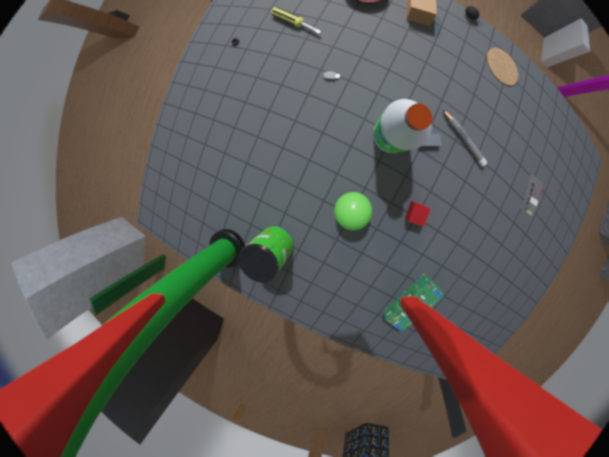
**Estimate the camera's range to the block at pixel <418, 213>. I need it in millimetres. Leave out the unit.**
367

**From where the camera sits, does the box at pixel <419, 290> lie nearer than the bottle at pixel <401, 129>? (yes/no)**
no

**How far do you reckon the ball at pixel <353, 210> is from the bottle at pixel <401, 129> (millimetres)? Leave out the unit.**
157

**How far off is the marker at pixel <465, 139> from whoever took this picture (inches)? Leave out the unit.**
12.6

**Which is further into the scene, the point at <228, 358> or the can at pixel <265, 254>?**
point at <228, 358>

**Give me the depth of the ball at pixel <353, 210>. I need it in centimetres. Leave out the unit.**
35.5

